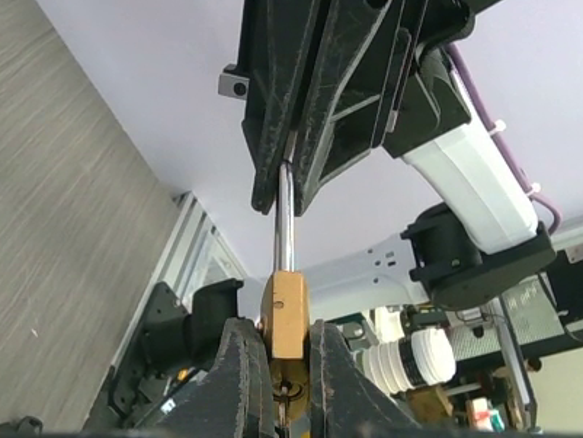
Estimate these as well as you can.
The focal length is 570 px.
how far past point (x=364, y=45) is point (x=109, y=117), depth-wise
[centimeters]
Answer:
I'd say 60.3 cm.
Tell me how far into the scene point (x=380, y=354) sits, measured from the camera. [centimeters]
Answer:
Somewhere near 95.8 cm.
Less than 100 cm between the lens and point (x=23, y=251)? Yes or no?
Answer:
yes
